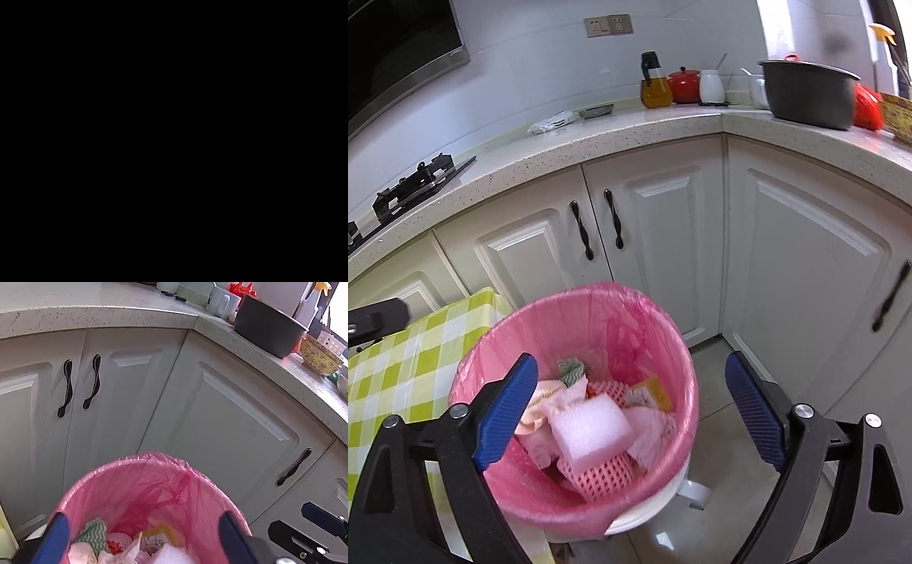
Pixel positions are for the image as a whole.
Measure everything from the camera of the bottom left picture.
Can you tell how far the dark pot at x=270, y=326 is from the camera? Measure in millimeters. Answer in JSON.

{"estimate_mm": 504}

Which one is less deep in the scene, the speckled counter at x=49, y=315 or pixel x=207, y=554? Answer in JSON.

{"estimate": "speckled counter at x=49, y=315"}

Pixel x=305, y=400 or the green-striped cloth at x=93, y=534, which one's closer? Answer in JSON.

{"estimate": "green-striped cloth at x=93, y=534"}

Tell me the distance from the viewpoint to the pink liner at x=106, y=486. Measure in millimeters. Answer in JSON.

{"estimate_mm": 290}

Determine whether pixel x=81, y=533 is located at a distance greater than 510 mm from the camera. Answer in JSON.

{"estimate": false}

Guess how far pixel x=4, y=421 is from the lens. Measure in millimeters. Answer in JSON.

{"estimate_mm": 351}

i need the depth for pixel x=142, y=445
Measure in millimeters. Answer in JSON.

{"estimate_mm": 839}

